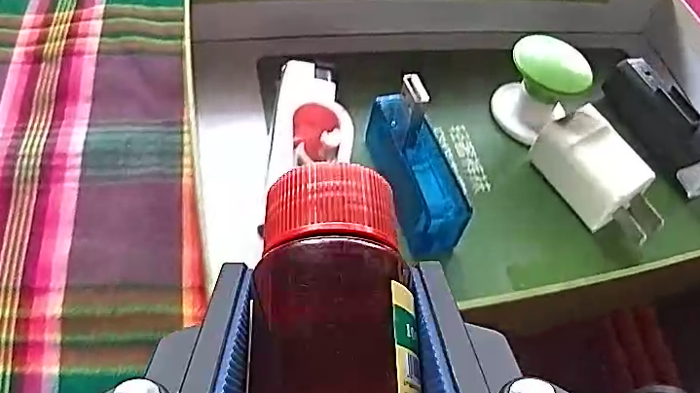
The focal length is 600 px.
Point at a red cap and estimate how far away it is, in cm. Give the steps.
Position in the image: (335, 196)
Endpoints: (266, 207), (393, 204)
Size in pixels = sqrt((393 - 266)^2 + (207 - 204)^2) = 127 px
True size: about 2.5 cm
Distance from the camera = focal length * true size / size in pixels = 600 * 2.5 / 127 = 11.8 cm
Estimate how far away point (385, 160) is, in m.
0.20
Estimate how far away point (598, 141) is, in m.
0.21
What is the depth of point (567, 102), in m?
0.25
